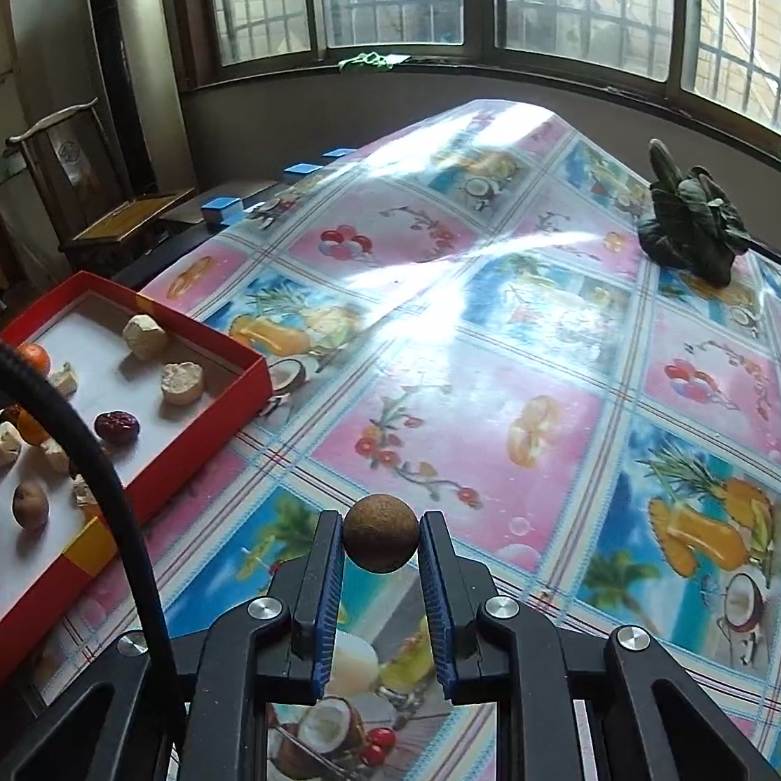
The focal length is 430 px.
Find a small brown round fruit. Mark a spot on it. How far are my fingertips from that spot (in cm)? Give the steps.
Where the fingertips would meet: at (376, 536), depth ≈ 12.9 cm
Small brown round fruit: at (378, 527), depth ≈ 11.2 cm
Forward = object depth - fingertip depth = 11.2 - 12.9 = -1.7 cm
Right of the fingertips ≈ 0.0 cm
Down from the fingertips ≈ -0.7 cm
Distance = √(forward² + right² + down²) = √((-1.7)² + 0.0² + (-0.7)²) = 1.8 cm
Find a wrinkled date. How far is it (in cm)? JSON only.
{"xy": [118, 426], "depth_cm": 21.3}
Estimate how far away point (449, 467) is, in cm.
21.4
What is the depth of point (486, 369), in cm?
25.8
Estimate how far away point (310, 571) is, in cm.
8.8
